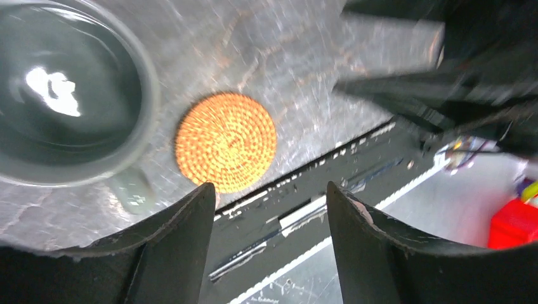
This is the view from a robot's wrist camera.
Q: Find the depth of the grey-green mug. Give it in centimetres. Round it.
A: About 20 centimetres.
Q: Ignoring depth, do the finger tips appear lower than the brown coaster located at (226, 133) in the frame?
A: Yes.
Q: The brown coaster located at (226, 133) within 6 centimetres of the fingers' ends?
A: No.
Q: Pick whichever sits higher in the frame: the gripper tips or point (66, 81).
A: Point (66, 81).
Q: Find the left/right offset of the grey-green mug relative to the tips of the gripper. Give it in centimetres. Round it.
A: 14 centimetres left.
